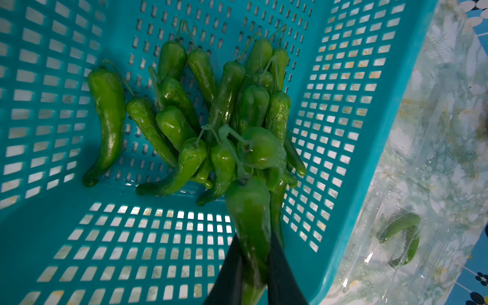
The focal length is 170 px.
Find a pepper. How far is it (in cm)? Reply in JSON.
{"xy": [104, 81], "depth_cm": 13.5}
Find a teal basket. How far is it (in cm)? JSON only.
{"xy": [99, 245], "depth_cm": 13.4}
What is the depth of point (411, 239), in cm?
40.5
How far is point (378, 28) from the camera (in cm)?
15.3
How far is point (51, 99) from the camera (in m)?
0.12
